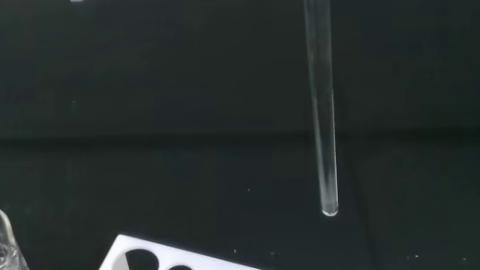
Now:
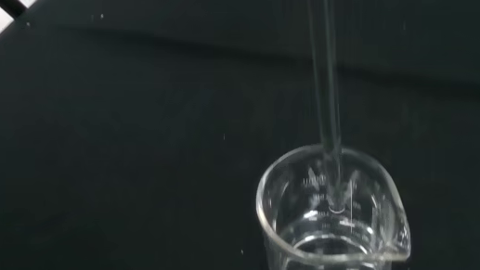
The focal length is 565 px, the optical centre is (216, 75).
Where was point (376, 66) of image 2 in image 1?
[50, 137]
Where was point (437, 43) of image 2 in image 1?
[96, 110]
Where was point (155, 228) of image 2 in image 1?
out of view
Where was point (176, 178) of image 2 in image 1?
out of view
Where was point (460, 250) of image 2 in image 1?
[98, 261]
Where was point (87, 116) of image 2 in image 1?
out of view
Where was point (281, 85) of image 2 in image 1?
out of view
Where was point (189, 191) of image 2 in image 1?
out of view
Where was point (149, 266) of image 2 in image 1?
out of view
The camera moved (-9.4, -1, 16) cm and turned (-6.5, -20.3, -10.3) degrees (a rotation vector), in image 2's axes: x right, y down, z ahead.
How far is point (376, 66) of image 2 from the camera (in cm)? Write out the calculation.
Same point in image 1: (50, 137)
Lens distortion: small
With the camera's turn undone = (50, 137) rotated by (6.5, 20.3, 10.3) degrees = (252, 59)
Disparity in x = 252 - 376 = -124 px
Pixels from centre = 252 - 216 = 36 px
Depth = (focal length × move right - pixels from centre × move ahead) / disparity = (565 × (-9.4) - 36 × 16) / (-124) = (-5311 - 576) / (-124) = -5887 / (-124) = 47.5 cm
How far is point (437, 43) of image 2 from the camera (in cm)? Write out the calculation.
Same point in image 1: (96, 110)
Lens distortion: small
With the camera's turn undone = (96, 110) rotated by (6.5, 20.3, 10.3) degrees = (299, 42)
Disparity in x = 299 - 437 = -138 px
Pixels from centre = 299 - 216 = 83 px
Depth = (focal length × move right - pixels from centre × move ahead) / disparity = (565 × (-9.4) - 83 × 16) / (-138) = (-5311 - 1328) / (-138) = -6639 / (-138) = 48.1 cm
